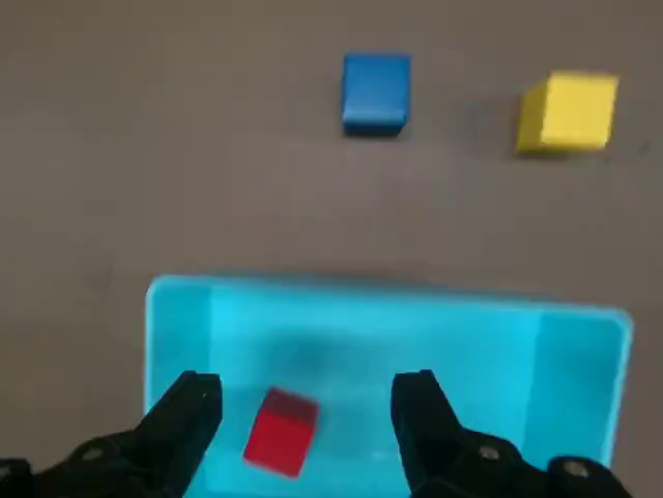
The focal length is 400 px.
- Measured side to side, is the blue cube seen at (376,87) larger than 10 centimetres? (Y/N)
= N
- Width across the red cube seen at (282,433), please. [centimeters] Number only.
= 4.8
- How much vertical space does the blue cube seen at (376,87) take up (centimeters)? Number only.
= 4.8
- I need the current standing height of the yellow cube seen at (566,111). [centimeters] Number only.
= 4.6
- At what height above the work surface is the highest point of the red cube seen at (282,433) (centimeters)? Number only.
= 4.9
